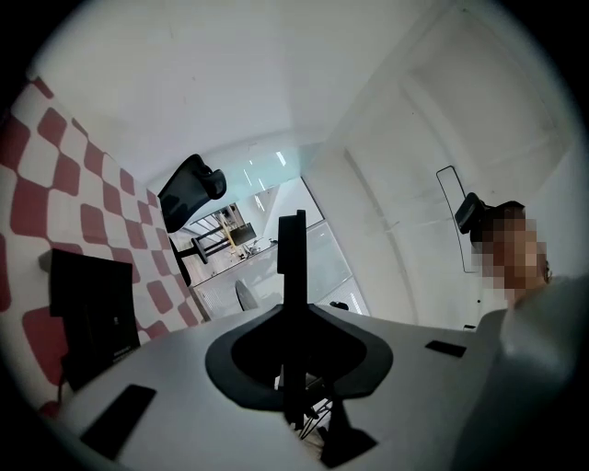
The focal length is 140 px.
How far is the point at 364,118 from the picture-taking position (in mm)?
1481

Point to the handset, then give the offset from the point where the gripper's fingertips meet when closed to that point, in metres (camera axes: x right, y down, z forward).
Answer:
(292,262), offset (-0.009, -0.035, -0.003)

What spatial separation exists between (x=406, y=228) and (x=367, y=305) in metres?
1.577

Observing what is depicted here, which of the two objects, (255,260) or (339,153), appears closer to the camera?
(255,260)

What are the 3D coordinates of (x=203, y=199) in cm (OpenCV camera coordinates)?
(-74.0, -33.0, 100.7)

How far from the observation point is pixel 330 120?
124.6 cm

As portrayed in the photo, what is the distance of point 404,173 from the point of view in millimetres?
1487

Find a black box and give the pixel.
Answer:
(87, 314)

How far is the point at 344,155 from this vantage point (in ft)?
7.378

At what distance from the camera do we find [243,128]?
92.0 centimetres

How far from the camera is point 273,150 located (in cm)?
138.2

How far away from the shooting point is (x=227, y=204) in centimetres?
198.9

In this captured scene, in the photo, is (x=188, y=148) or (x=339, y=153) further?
(x=339, y=153)

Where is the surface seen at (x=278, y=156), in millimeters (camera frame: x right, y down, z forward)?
(-187, -998, 1533)

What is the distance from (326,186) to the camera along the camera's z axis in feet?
7.420

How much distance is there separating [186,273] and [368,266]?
2.642 m

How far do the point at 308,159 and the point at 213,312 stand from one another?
105.65 inches

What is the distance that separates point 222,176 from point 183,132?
431mm
